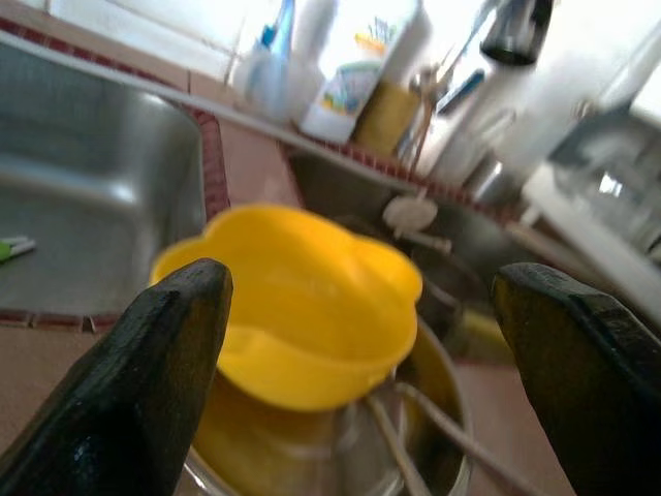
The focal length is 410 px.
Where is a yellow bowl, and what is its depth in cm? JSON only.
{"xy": [317, 359], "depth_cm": 15.2}
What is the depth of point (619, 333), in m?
0.066
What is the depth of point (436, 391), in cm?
23.5
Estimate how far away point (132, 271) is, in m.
0.413
